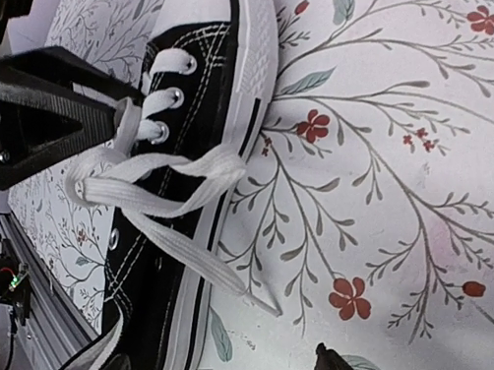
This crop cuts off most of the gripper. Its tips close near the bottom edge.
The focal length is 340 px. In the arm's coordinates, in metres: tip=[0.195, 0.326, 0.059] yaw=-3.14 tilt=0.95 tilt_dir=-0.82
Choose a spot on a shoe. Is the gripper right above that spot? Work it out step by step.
Shoe: pixel (174, 164)
Spot straight below the gripper: (309, 337)
Offset right in the image ≈ -0.019 m
Offset up in the image ≈ 0.068 m
Image right, in the arm's axes = (cos(yaw), sin(yaw)) = (cos(-3.14), sin(-3.14)) = (-1.000, -0.002)
Image up, in the arm's axes = (-sin(yaw), cos(yaw)) = (0.002, -1.000)
Move = offset right · image right + offset up · image up = -0.019 · (-1.000, -0.002) + 0.068 · (0.002, -1.000) = (0.019, -0.068) m
Goal = tip + move = (0.195, 0.326) + (0.019, -0.068) = (0.214, 0.258) m
Length of the move = √(0.019² + (-0.068)²) = 0.071 m
Lined up (within 0.02 m)? 0.071 ≥ 0.02, so no
